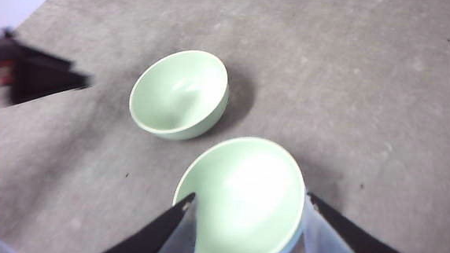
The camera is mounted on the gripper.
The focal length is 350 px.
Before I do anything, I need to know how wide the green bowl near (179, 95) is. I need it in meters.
That'd be about 0.134 meters.

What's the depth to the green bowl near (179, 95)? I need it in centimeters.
It's about 51.6 centimeters away.

